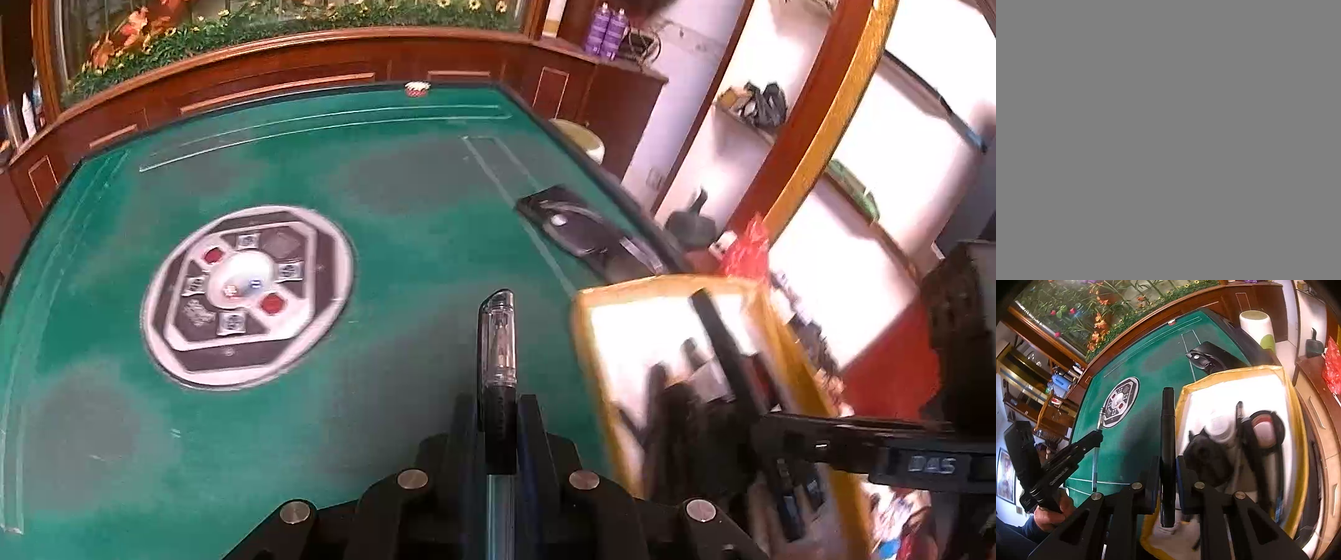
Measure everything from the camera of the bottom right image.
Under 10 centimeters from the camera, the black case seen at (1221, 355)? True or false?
false
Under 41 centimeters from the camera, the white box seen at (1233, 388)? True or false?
true
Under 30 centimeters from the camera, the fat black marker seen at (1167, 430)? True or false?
true
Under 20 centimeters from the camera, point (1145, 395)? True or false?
false
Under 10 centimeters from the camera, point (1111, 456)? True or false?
false
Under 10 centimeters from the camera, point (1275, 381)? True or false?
false
